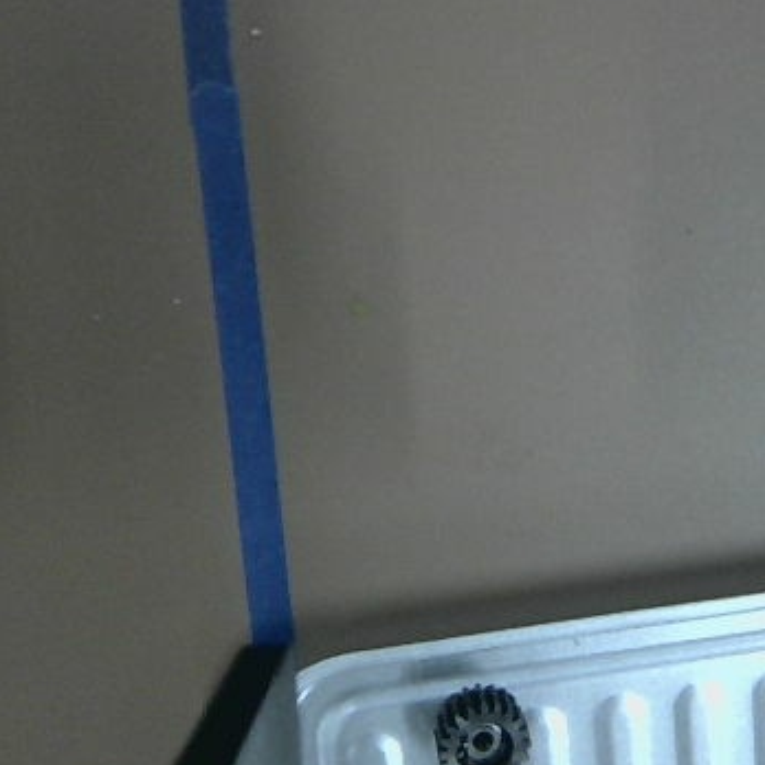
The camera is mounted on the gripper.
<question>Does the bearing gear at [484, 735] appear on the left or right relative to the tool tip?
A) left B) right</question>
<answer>A) left</answer>
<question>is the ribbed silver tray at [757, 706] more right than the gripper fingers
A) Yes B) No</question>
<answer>A) Yes</answer>
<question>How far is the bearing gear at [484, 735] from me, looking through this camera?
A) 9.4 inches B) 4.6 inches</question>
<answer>A) 9.4 inches</answer>
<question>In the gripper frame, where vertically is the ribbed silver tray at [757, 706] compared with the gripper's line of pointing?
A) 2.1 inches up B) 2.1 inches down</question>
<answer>B) 2.1 inches down</answer>
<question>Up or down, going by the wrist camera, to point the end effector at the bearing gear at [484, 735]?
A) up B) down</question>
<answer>B) down</answer>
